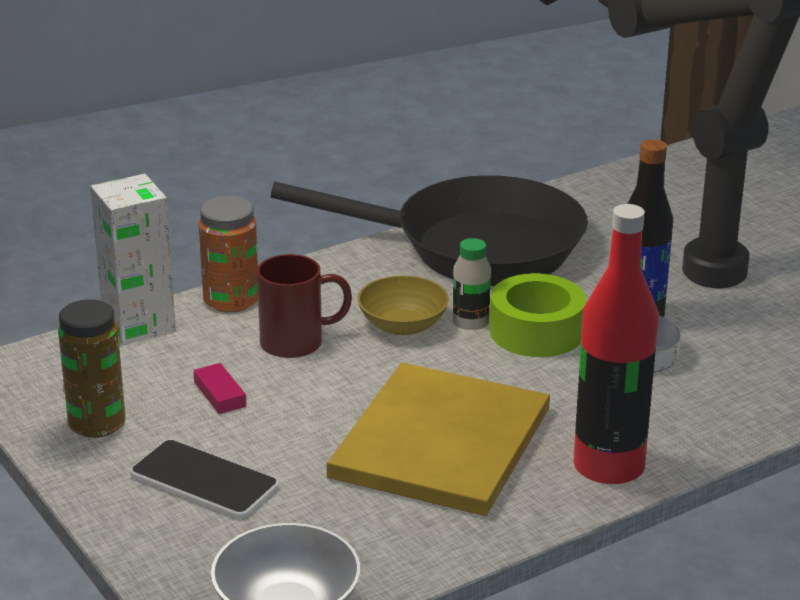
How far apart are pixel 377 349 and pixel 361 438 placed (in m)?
0.211

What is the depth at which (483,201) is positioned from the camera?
238.1cm

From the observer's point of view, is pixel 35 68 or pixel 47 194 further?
pixel 35 68

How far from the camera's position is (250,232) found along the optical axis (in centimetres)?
211.8

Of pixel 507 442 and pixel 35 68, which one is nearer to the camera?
pixel 507 442

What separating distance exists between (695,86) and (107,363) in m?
2.149

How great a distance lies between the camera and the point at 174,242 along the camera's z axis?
13.321ft

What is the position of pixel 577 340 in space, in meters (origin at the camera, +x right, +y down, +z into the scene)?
(0.207, 0.047, 2.095)

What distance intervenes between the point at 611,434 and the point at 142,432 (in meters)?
0.508

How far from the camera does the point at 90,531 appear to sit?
1796 mm

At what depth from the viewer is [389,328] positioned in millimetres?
2091

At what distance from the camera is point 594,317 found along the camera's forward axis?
178.5 cm

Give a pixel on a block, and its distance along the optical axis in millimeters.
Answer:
[219, 388], 1990 millimeters

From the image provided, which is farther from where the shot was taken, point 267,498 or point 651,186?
point 651,186

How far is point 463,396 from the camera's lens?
1.972m

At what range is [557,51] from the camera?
502.9 centimetres

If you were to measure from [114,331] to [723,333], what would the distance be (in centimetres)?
72.5

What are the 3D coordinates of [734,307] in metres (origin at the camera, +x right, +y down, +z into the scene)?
(0.407, 0.009, 2.179)

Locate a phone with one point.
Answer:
(205, 478)
